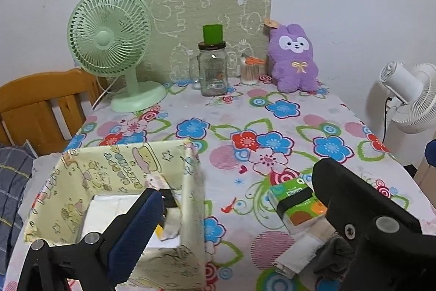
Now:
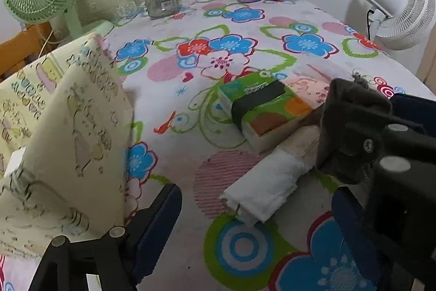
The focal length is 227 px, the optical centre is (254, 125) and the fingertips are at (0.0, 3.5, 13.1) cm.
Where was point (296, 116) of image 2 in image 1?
[318, 214]
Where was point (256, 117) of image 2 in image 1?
[294, 214]
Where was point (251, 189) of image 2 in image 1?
[290, 257]
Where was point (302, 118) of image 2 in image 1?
[321, 215]
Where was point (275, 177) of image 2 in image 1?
[302, 250]
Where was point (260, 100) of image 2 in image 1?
[296, 201]
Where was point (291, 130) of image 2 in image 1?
[313, 222]
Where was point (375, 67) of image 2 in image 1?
[379, 170]
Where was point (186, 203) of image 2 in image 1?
[246, 260]
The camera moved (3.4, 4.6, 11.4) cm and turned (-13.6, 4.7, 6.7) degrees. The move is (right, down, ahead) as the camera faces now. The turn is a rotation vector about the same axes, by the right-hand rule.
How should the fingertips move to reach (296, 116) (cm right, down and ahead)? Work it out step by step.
In image 1: (318, 214)
Lens distortion: too large to triangulate
Depth by eye ≈ 17.6 cm
Right of the camera = (x - centre x) × depth / focal length = (296 - 254) × 17.6 / 227 = 3.3 cm
Down from the camera = (y - centre y) × depth / focal length = (116 - 125) × 17.6 / 227 = -0.7 cm
From the fingertips = (right, down, depth) - fingertips = (3.3, -0.7, 17.6) - (0.0, 3.5, 13.1) = (3.3, -4.2, 4.5) cm
Is that point where the fingertips would close? no
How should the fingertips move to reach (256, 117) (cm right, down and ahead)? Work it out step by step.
In image 1: (294, 214)
Lens distortion: too large to triangulate
Depth by eye ≈ 17.6 cm
Right of the camera = (x - centre x) × depth / focal length = (256 - 254) × 17.6 / 227 = 0.2 cm
Down from the camera = (y - centre y) × depth / focal length = (117 - 125) × 17.6 / 227 = -0.6 cm
From the fingertips = (right, down, depth) - fingertips = (0.2, -0.6, 17.6) - (0.0, 3.5, 13.1) = (0.2, -4.1, 4.5) cm
Is that point where the fingertips would close? no
